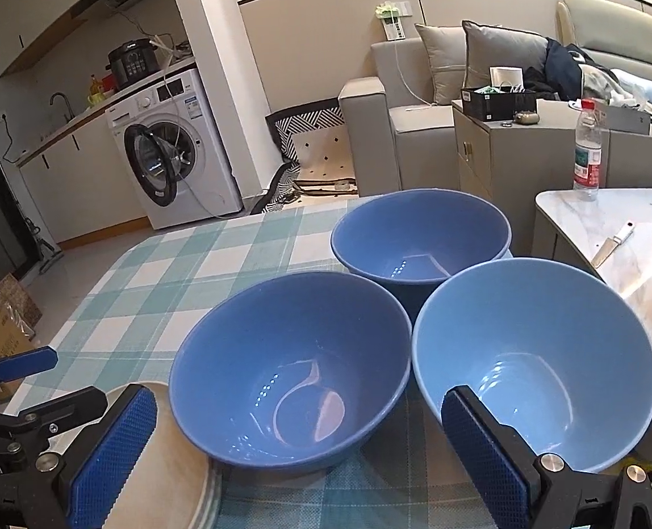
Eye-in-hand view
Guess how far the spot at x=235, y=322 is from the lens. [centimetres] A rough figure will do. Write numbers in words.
Twenty-eight centimetres

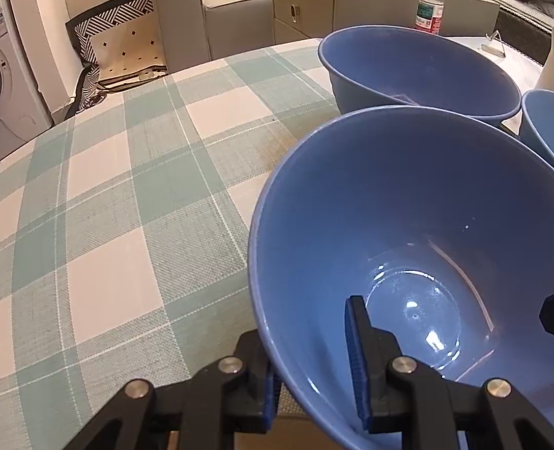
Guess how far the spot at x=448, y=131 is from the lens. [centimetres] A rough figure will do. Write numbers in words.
Fourteen centimetres

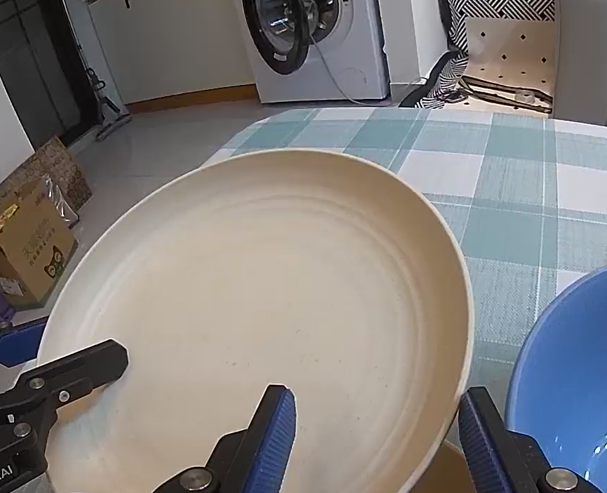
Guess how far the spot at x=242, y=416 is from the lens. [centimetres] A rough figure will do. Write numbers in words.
Sixteen centimetres

